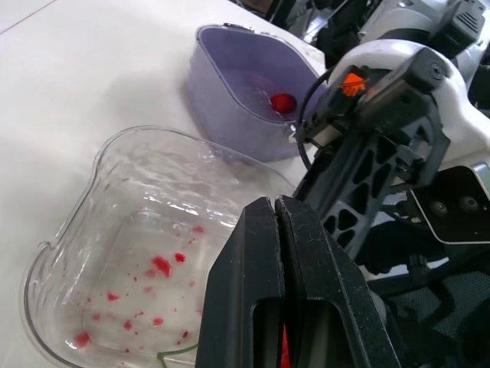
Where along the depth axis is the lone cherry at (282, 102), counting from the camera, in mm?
Roughly 384 mm from the viewpoint.
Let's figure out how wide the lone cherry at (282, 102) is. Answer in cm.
I'd estimate 3.3 cm.
